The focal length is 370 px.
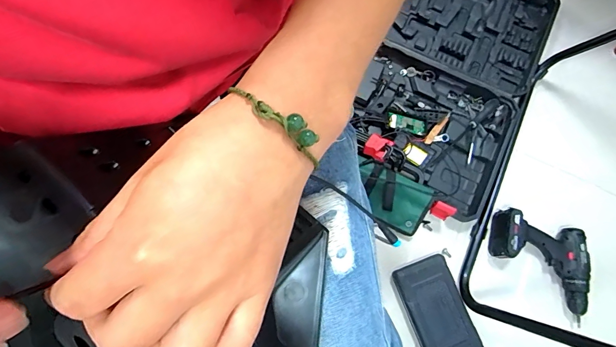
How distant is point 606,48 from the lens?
927 mm

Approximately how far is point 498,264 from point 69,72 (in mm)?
857

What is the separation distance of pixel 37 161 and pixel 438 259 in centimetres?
74.5

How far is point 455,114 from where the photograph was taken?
2.939ft

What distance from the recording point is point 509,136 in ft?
2.809

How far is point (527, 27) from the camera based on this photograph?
36.97 inches

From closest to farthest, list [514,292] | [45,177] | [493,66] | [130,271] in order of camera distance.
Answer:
[130,271]
[45,177]
[514,292]
[493,66]

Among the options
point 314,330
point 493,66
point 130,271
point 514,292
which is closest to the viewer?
point 130,271

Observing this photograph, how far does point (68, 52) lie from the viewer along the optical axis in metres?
0.224

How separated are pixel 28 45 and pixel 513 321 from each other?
76.1 cm

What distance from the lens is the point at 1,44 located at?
0.686 ft

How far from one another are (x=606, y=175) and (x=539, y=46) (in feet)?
1.205

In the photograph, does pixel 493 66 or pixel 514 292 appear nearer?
pixel 514 292

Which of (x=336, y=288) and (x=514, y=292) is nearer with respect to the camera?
(x=336, y=288)

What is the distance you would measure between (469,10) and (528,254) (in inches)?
24.47

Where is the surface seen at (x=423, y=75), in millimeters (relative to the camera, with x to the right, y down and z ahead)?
(284, -241, 911)

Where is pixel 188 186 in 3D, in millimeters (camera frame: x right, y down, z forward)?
(-46, 5, 143)

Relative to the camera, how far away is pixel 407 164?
82.4 cm

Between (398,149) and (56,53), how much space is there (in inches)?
26.66

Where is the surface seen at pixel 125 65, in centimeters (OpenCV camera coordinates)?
(-11.9, -7.1, 24.2)

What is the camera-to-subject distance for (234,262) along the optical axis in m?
0.152

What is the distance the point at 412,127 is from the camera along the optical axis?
851 mm

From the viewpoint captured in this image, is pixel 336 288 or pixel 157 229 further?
pixel 336 288
